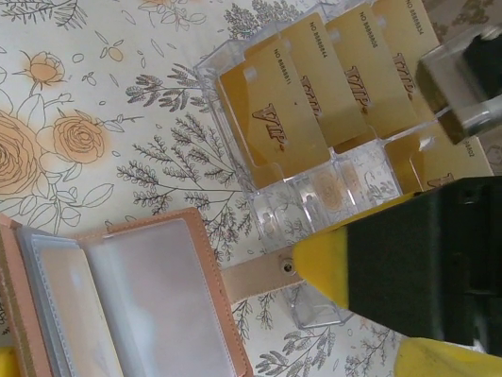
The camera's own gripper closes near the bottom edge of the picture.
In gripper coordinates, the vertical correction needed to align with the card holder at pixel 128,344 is 4.9 centimeters down.
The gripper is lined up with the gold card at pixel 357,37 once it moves 10.1 centimeters to the right and 7.9 centimeters up.
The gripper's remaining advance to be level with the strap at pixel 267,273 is 10.2 centimeters.
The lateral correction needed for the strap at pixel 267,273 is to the right.
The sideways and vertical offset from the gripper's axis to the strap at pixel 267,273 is 3.3 centimeters to the right and 4.0 centimeters down.
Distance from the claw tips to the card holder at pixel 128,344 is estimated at 8.3 centimeters.
